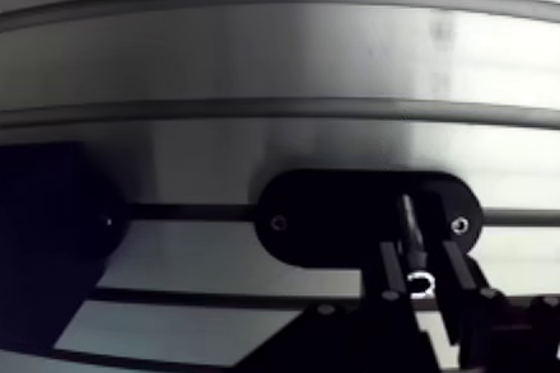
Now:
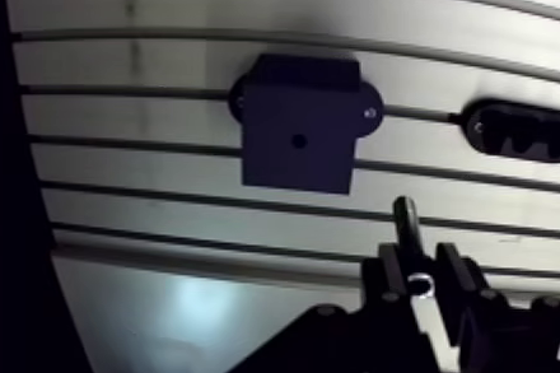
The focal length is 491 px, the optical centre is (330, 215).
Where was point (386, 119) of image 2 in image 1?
[136, 225]
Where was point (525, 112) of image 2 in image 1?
[359, 185]
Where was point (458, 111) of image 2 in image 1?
[246, 199]
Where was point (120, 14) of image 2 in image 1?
out of view
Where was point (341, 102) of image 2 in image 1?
out of view
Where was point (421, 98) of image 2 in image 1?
[183, 186]
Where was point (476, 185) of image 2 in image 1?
hidden
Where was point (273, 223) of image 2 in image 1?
[58, 371]
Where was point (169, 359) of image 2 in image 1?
out of view
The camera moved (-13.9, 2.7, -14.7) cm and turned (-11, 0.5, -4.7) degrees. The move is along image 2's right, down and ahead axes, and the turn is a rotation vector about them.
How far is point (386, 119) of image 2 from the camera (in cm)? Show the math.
Same point in image 1: (136, 225)
Lens distortion: too large to triangulate
Depth by eye ≈ 37.6 cm
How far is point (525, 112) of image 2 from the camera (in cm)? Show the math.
Same point in image 1: (359, 185)
Lens distortion: too large to triangulate
Depth by eye ≈ 35.6 cm
